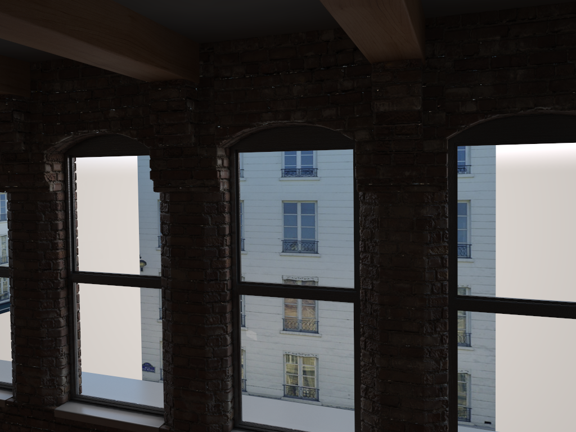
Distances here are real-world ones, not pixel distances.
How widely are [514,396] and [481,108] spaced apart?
1718 mm

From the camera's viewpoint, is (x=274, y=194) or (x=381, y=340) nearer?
(x=381, y=340)

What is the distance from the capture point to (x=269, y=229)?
3.48 m

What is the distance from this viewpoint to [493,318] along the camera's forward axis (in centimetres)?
300

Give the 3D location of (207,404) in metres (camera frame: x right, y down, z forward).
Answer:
(-0.56, 1.47, 3.47)

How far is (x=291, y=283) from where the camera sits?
344cm

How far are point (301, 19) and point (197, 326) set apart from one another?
214 centimetres

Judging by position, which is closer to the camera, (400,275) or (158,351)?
(400,275)

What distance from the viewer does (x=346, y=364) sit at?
330cm

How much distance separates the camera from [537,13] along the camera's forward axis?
2674 mm

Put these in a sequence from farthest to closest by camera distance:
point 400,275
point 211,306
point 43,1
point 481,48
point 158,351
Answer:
point 158,351 > point 211,306 > point 400,275 > point 481,48 > point 43,1

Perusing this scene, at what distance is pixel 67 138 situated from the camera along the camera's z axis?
12.4ft

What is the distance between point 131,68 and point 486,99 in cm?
202

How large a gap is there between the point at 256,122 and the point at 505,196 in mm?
1597

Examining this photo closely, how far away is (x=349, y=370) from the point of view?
10.8ft

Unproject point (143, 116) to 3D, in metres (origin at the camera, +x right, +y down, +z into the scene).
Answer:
(-1.02, -0.54, 3.52)

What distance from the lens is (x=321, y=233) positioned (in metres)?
3.36

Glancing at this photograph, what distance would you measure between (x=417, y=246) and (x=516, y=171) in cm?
74

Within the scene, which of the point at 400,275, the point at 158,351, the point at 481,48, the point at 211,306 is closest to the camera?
the point at 481,48

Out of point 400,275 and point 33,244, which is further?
point 33,244

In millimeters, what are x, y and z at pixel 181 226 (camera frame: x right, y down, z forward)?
(-746, 234, 3485)

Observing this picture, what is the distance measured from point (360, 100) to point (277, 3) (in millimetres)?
772

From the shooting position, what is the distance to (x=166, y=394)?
364 cm
